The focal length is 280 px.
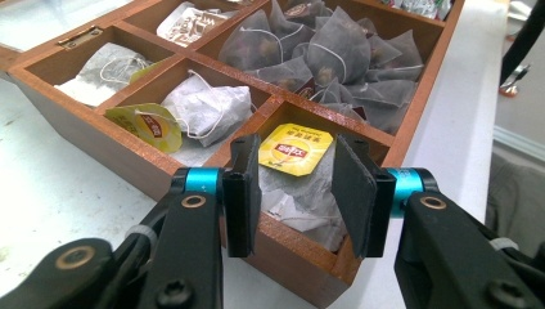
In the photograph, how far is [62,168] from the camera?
0.168 m

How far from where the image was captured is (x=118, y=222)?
0.149m

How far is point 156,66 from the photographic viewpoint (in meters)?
0.149

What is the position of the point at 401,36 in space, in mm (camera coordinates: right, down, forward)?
(87, -78, 185)

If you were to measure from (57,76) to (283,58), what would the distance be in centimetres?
13.6

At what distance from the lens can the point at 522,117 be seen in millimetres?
1144

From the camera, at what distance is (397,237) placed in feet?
0.479

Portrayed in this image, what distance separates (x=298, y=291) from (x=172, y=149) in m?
0.087

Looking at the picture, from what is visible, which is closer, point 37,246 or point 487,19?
point 37,246

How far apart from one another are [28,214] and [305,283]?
15.1cm

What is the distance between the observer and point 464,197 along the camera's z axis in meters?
0.168

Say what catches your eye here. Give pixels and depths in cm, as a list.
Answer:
- yellow tag (294, 149): 12.1 cm

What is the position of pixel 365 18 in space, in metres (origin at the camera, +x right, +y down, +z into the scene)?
(0.070, -0.100, 0.207)

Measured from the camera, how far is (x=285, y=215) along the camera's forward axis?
0.335 ft

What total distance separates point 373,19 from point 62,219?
0.789ft

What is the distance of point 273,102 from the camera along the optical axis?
0.442ft

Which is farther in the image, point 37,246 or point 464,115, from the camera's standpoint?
point 464,115

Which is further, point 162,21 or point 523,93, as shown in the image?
point 523,93
